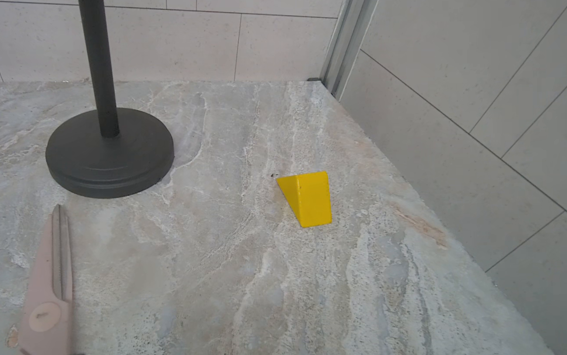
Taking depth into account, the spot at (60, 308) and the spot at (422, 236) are 28.8cm apart.
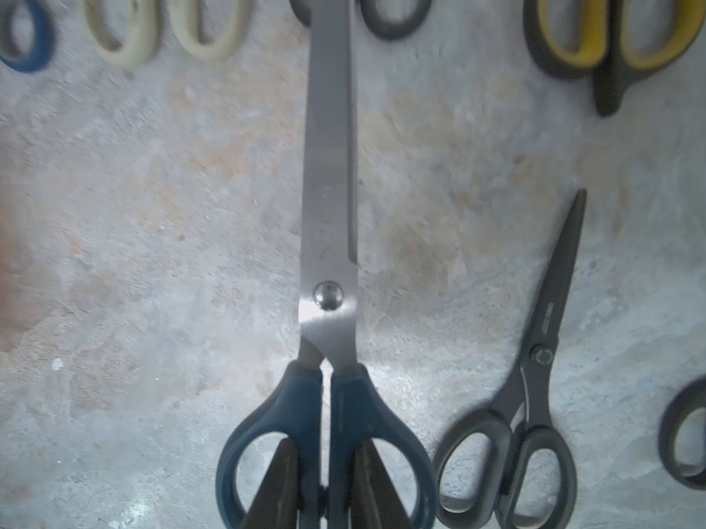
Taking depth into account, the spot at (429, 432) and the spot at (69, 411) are 22.7cm apart.
